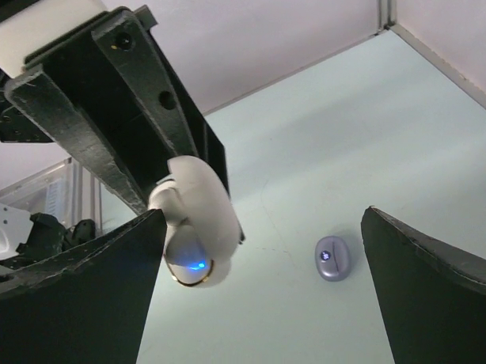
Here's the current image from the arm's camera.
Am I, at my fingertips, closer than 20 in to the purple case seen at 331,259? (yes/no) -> Yes
